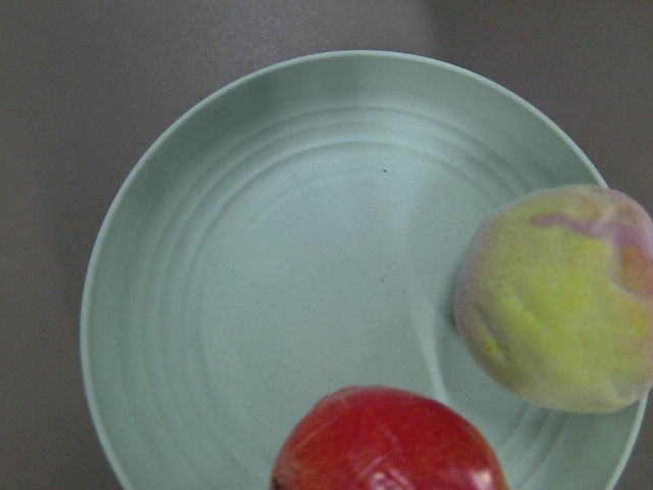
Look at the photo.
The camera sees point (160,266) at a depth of 0.20 metres.
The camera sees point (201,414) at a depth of 0.20 metres.
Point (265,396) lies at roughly 0.20 metres from the camera.
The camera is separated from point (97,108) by 0.22 metres.
